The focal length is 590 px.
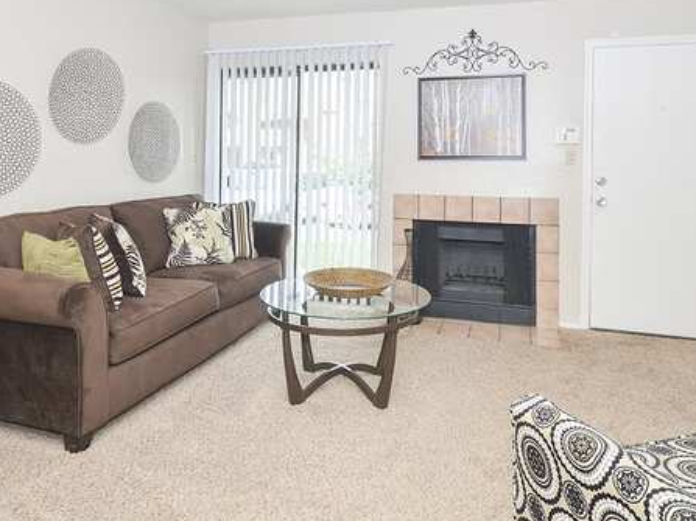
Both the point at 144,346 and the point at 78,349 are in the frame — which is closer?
the point at 78,349

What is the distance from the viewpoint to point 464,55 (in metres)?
4.34

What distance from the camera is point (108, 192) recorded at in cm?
390

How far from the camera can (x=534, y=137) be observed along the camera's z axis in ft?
13.9

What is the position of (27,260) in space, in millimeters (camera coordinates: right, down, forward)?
(-1476, 0, 2727)

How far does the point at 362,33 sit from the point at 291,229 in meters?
1.61

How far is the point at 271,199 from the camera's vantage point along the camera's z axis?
15.8ft

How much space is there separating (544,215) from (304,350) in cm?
205

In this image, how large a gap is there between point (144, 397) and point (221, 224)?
1.62m

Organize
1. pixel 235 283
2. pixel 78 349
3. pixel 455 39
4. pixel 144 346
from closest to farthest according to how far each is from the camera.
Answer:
1. pixel 78 349
2. pixel 144 346
3. pixel 235 283
4. pixel 455 39

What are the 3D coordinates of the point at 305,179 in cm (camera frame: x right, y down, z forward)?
(-34, -65, 473)

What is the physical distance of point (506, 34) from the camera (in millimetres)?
4251

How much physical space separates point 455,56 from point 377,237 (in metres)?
1.46

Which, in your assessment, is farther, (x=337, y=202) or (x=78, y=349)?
(x=337, y=202)

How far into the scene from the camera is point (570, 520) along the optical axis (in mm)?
997

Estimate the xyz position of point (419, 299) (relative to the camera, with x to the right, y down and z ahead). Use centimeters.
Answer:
(36, 19, 291)

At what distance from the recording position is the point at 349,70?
4.56 metres

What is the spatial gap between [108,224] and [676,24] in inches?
150

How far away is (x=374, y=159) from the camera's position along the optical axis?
179 inches

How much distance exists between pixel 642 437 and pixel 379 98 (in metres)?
3.01

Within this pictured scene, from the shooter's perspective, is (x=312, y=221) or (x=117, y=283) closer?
(x=117, y=283)

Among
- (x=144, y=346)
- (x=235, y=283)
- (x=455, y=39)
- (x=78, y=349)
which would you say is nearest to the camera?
(x=78, y=349)

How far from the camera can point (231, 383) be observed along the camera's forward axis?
3097 millimetres
